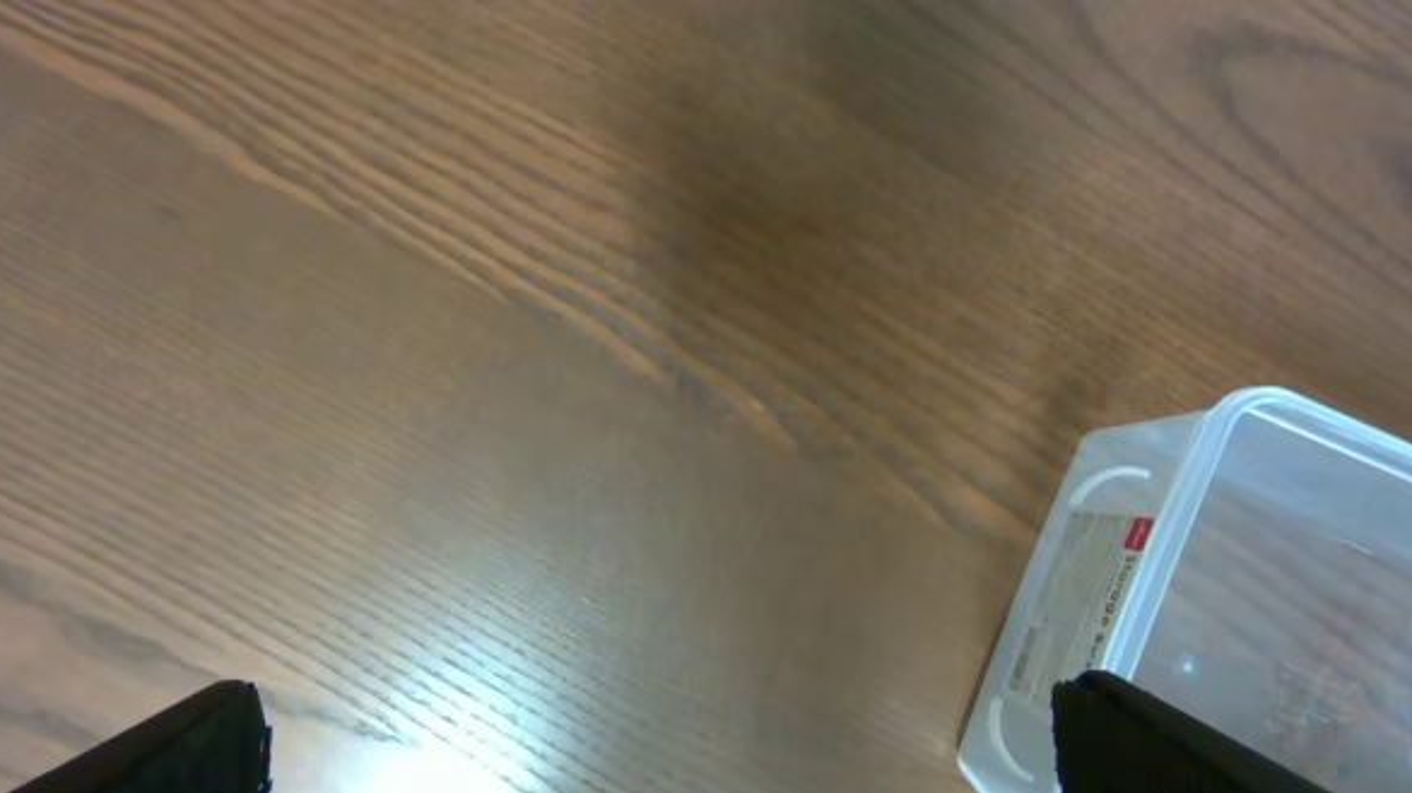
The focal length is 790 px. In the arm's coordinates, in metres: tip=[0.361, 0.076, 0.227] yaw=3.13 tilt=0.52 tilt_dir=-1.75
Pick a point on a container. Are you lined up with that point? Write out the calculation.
Container: pixel (1242, 567)
Going straight down, the gripper lands at: (631, 543)
Gap right in the picture ≈ 0.277 m
Gap up in the picture ≈ -0.011 m
Picture right, in the arm's axes = (cos(yaw), sin(yaw)) = (cos(3.13), sin(3.13)) = (-1.000, 0.012)
Picture up, in the arm's axes = (-sin(yaw), cos(yaw)) = (-0.012, -1.000)
Move = gap right × picture right + gap up × picture up = 0.277 × (-1.000, 0.012) + (-0.011) × (-0.012, -1.000) = (-0.277, 0.014) m
New position = tip + move = (0.361, 0.076) + (-0.277, 0.014) = (0.084, 0.090) m
Length of the move = √((-0.277)² + 0.014²) = 0.277 m
Lined up (within 0.02 m)? 0.277 ≥ 0.02, so no
